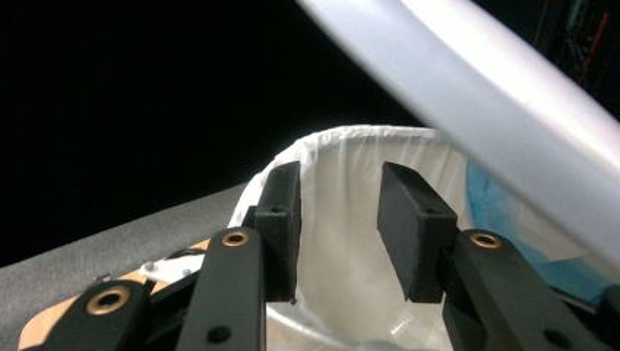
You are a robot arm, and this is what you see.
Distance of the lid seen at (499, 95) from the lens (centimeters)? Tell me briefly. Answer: I'd say 6 centimetres.
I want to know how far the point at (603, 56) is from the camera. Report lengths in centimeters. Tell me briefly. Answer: It's roughly 129 centimetres from the lens.
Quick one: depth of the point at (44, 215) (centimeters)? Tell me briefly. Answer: Close to 105 centimetres.
